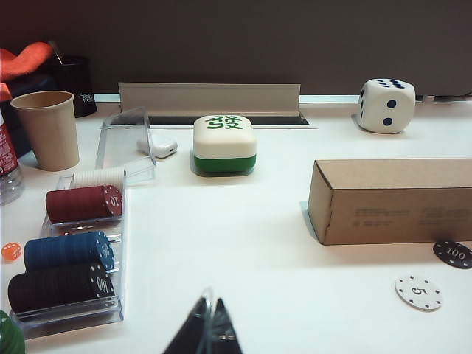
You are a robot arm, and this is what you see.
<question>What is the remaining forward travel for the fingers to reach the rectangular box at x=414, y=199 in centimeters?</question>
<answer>21.1 cm</answer>
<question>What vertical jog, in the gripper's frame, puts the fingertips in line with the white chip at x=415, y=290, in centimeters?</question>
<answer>down 14.9 cm</answer>
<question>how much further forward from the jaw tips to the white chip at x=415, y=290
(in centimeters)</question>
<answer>14.6 cm</answer>
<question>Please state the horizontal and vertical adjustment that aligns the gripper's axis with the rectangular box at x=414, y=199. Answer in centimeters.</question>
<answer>right 17.3 cm, down 9.7 cm</answer>
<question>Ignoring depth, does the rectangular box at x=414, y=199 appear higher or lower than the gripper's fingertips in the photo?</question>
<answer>higher</answer>
